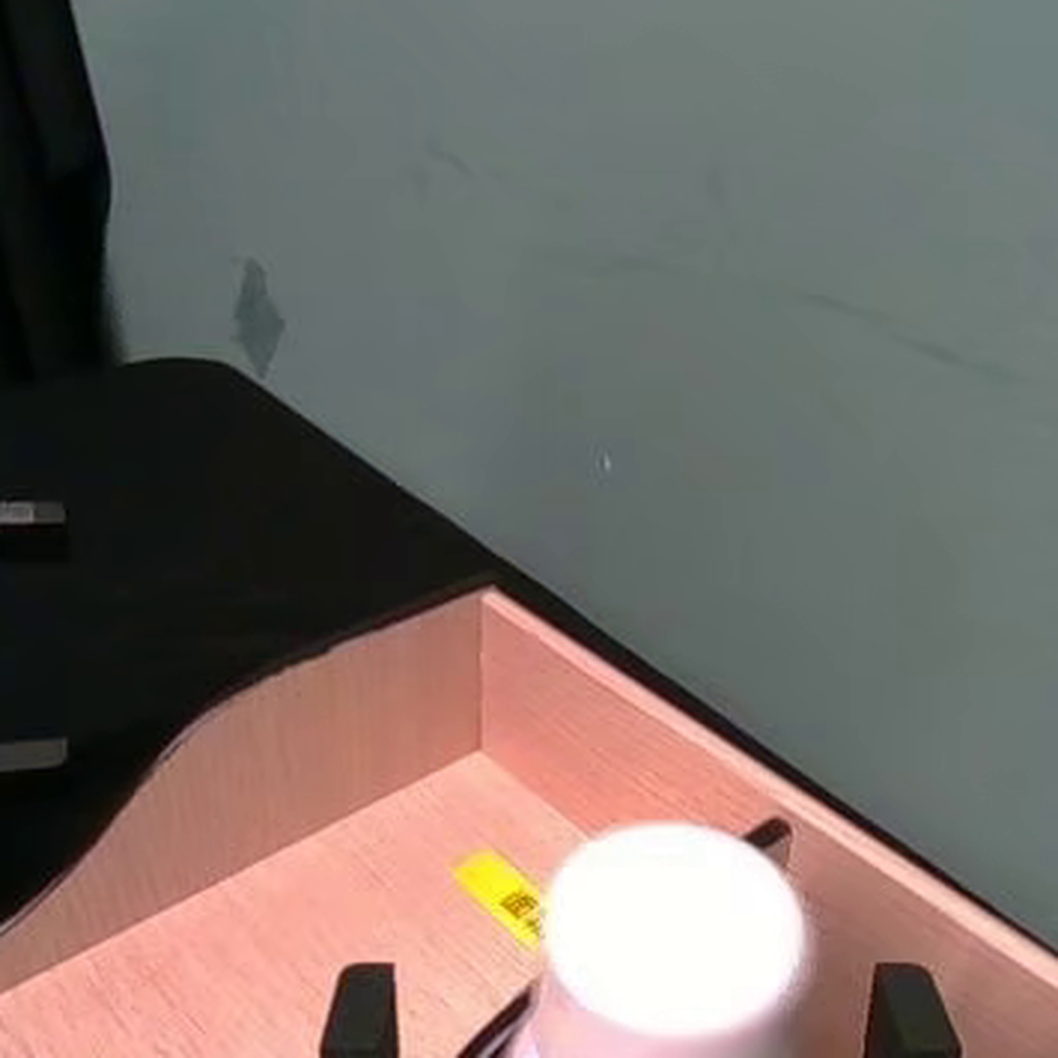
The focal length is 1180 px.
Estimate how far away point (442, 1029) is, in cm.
26.2
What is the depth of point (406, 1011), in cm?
26.6
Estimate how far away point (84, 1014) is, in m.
0.260
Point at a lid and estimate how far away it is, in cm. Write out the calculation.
Pixel: (678, 943)
Edge pixels: (547, 966), (799, 995)
Apparent size = sqrt((799 - 547)^2 + (995 - 966)^2) = 254 px
True size: about 3.2 cm
Distance = focal length * true size / apparent size = 1180 * 3.2 / 254 = 14.9 cm
